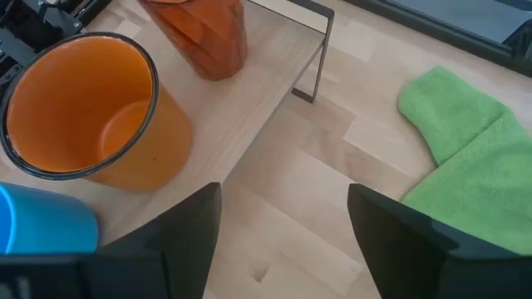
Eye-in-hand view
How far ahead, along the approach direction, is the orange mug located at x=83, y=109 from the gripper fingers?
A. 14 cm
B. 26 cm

A

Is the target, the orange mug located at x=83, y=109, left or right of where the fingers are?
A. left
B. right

A

